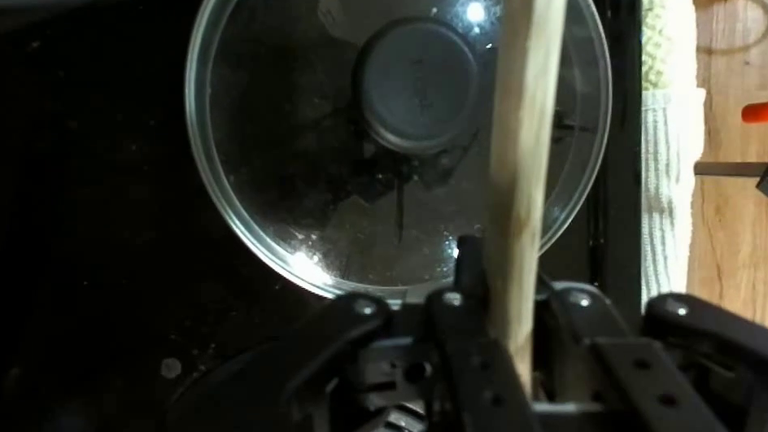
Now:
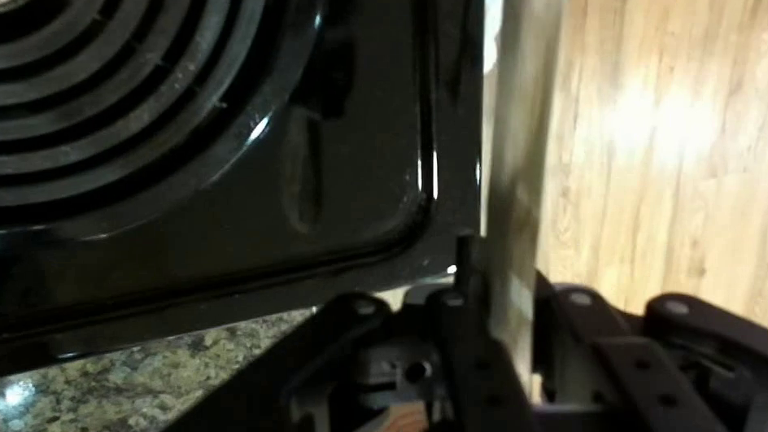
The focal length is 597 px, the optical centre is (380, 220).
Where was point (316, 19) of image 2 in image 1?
out of view
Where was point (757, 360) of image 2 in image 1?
on the gripper
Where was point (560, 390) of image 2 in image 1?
on the gripper
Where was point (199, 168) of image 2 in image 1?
out of view
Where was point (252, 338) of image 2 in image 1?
out of view
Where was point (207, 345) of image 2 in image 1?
out of view
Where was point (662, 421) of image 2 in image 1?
on the gripper
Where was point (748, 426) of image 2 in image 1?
on the gripper
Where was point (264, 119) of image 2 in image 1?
out of view
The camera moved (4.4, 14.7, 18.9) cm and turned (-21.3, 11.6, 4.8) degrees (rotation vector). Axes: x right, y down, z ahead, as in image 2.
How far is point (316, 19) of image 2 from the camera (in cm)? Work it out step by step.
Match in image 1: out of view, so can't triangulate
Depth ≈ 22.1 cm
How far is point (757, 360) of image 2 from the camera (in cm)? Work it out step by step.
Match in image 1: it moves with the camera, so can't triangulate
Depth ≈ 10.8 cm
